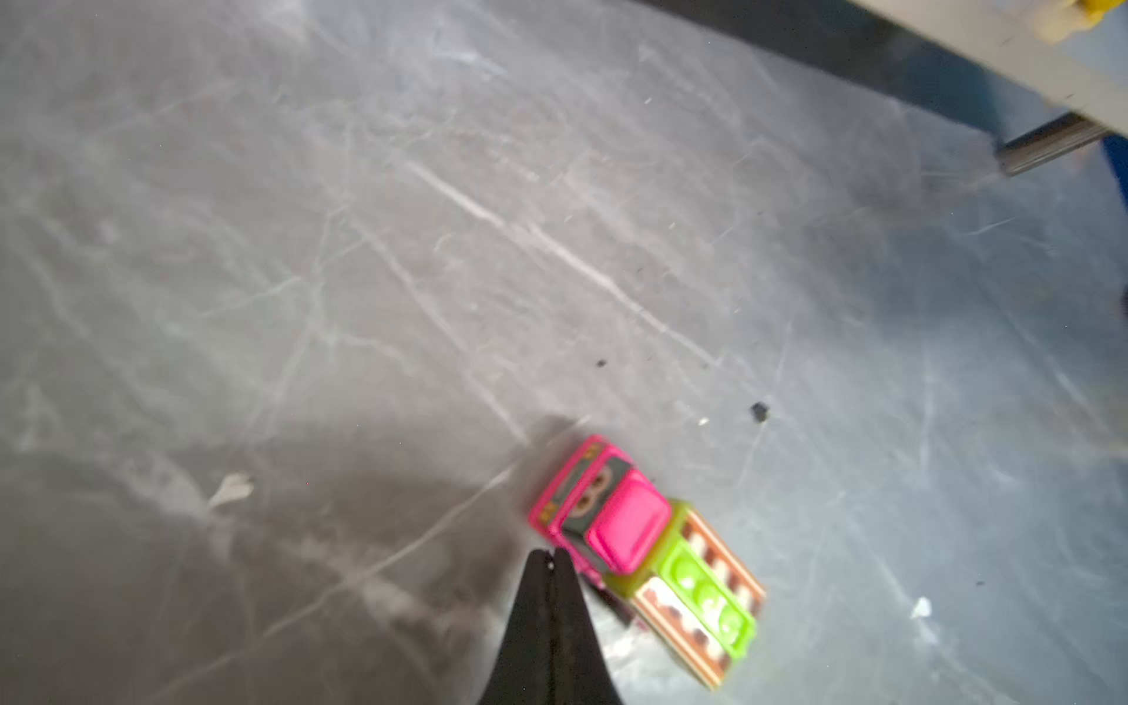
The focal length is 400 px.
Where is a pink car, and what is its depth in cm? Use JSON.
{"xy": [601, 512], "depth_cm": 9.0}
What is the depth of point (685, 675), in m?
0.12
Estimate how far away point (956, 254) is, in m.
0.24
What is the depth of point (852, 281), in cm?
19.2
